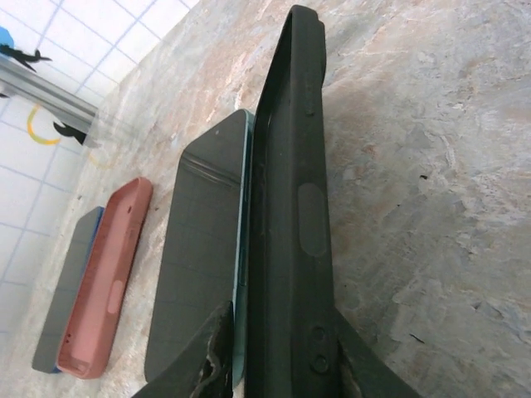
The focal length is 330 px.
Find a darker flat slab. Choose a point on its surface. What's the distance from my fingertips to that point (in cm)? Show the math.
Where the fingertips would meet: at (275, 318), depth ≈ 9.5 cm
Darker flat slab: at (70, 282), depth ≈ 29.8 cm
Forward = object depth − fingertip depth = 29.8 − 9.5 = 20.3 cm
Right of the fingertips ≈ -18.5 cm
Down from the fingertips ≈ 4.2 cm
Total distance = √(forward² + right² + down²) = √(20.3² + (-18.5)² + 4.2²) = 27.8 cm
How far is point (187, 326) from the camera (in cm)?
15.4
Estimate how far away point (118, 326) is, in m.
0.221
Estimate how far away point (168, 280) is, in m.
0.181
